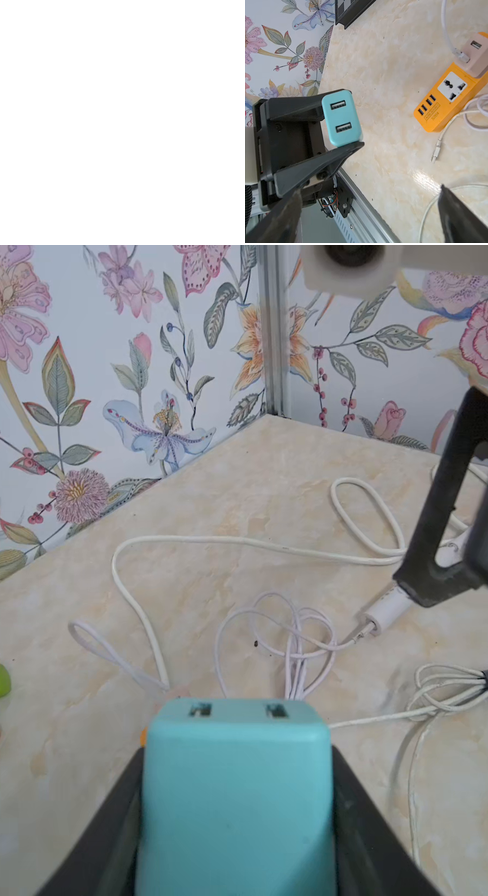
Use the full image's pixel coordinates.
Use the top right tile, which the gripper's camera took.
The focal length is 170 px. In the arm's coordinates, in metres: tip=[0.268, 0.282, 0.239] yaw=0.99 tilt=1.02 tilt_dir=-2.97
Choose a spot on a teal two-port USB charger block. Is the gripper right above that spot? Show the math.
Teal two-port USB charger block: pixel (341, 118)
Going straight down, the gripper lands at: (487, 165)
Error right in the image ≈ -0.031 m
Error up in the image ≈ 0.045 m
Image right, in the arm's axes = (cos(yaw), sin(yaw)) = (cos(0.99), sin(0.99)) = (0.549, 0.836)
Image up, in the arm's axes = (-sin(yaw), cos(yaw)) = (-0.836, 0.549)
Move = error right * image right + error up * image up = -0.031 * (0.549, 0.836) + 0.045 * (-0.836, 0.549) = (-0.055, -0.001) m
Goal = tip + move = (0.268, 0.282) + (-0.055, -0.001) = (0.213, 0.281) m
Distance to move = sqrt((-0.055)^2 + (-0.001)^2) = 0.055 m
Lined up (within 0.02 m)? 0.055 >= 0.02, so no
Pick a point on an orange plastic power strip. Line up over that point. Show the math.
Orange plastic power strip: pixel (455, 95)
Going straight down, the gripper lands at: (487, 165)
Error right in the image ≈ -0.021 m
Error up in the image ≈ 0.096 m
Image right, in the arm's axes = (cos(yaw), sin(yaw)) = (cos(0.99), sin(0.99)) = (0.549, 0.836)
Image up, in the arm's axes = (-sin(yaw), cos(yaw)) = (-0.836, 0.549)
Move = error right * image right + error up * image up = -0.021 * (0.549, 0.836) + 0.096 * (-0.836, 0.549) = (-0.092, 0.035) m
Goal = tip + move = (0.268, 0.282) + (-0.092, 0.035) = (0.176, 0.317) m
Distance to move = sqrt((-0.092)^2 + 0.035^2) = 0.098 m
Lined up before moving (within 0.02 m)? 0.098 >= 0.02, so no
